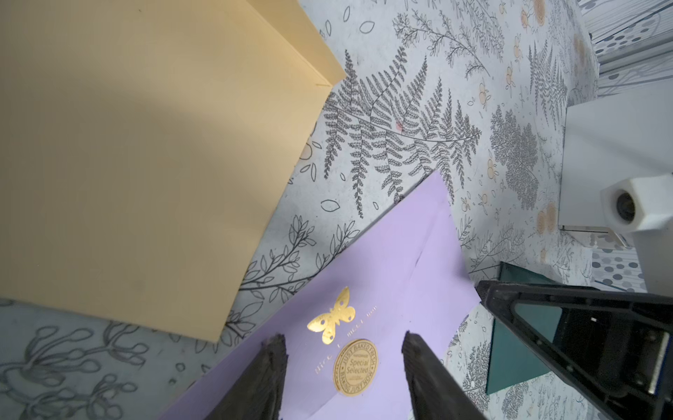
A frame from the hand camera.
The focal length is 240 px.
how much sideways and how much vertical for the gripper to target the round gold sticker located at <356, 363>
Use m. 0.008 to the right; 0.033 down
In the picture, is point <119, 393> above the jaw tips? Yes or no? no
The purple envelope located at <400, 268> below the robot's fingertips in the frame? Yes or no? no
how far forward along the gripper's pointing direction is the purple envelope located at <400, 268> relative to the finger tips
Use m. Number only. 0.049
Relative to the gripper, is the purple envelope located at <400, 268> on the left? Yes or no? no
